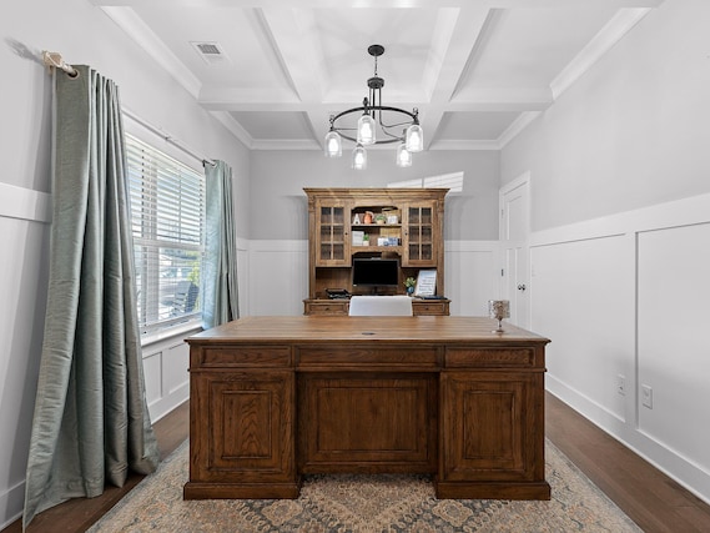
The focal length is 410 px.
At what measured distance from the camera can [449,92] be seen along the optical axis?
10.9 ft

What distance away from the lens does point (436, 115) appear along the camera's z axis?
151 inches

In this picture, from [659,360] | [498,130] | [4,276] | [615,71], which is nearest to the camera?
[4,276]

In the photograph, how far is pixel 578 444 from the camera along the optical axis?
2511mm

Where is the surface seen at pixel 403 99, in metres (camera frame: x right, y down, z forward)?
(0.43, -1.46, 3.55)

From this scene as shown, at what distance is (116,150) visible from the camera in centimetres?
227

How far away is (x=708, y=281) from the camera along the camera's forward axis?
1892mm

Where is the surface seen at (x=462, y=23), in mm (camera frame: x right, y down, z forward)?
(655, -1480, 2451)

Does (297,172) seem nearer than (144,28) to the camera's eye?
No

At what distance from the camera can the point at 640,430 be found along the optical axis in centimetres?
237

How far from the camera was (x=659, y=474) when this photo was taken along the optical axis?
2116mm

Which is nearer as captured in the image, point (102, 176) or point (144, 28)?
point (102, 176)

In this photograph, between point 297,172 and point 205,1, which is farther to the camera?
point 297,172

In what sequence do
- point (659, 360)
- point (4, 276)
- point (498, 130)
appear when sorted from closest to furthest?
1. point (4, 276)
2. point (659, 360)
3. point (498, 130)

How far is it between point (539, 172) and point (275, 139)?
3022mm

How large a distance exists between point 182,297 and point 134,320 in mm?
1282

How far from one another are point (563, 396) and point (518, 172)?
2327 mm

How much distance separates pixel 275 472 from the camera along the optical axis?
1.99m

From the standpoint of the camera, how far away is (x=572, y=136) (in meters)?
3.18

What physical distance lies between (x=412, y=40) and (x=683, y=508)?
3.10 meters

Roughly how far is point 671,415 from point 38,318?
3256 mm

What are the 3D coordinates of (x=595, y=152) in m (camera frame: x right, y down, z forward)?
(1.73, -0.81, 2.85)

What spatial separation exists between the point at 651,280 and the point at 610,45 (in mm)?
1597
